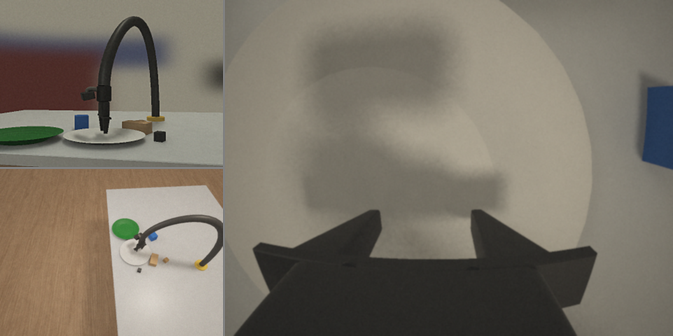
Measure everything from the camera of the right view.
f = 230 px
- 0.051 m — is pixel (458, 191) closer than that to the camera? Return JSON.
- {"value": false}
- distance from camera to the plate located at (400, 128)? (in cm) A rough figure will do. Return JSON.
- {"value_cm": 11}
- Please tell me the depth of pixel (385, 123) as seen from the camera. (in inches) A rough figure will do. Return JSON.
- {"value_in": 4}
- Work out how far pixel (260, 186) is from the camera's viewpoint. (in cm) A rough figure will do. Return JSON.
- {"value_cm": 12}
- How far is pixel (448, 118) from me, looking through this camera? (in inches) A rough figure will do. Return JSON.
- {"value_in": 4}
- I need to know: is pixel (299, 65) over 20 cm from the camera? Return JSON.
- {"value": false}
